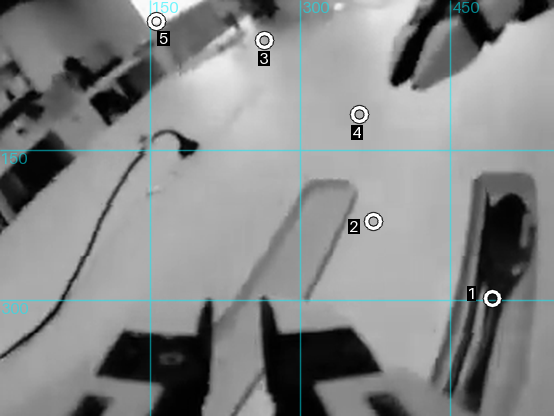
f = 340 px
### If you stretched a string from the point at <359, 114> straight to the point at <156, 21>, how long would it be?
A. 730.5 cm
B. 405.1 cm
B

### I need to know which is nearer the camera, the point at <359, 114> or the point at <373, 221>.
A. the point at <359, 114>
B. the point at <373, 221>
B

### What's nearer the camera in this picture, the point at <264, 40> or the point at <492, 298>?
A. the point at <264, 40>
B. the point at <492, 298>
B

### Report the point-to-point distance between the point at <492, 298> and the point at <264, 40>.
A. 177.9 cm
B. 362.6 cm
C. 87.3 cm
C

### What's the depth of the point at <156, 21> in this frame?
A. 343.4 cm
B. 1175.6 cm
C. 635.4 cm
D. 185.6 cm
A

